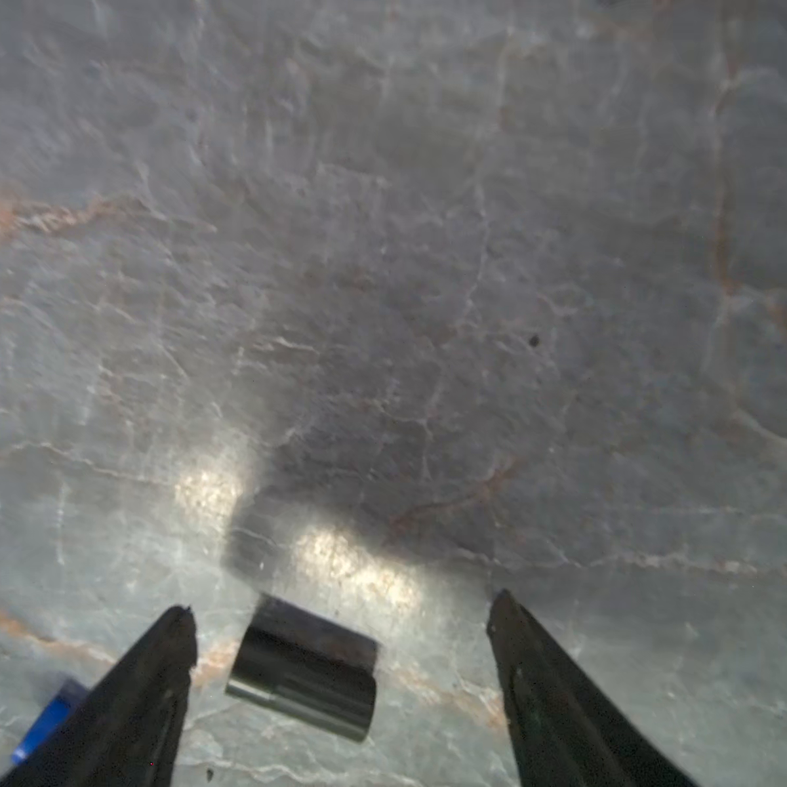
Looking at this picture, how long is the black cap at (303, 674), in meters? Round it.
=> 0.04
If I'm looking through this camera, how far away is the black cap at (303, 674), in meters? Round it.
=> 0.11
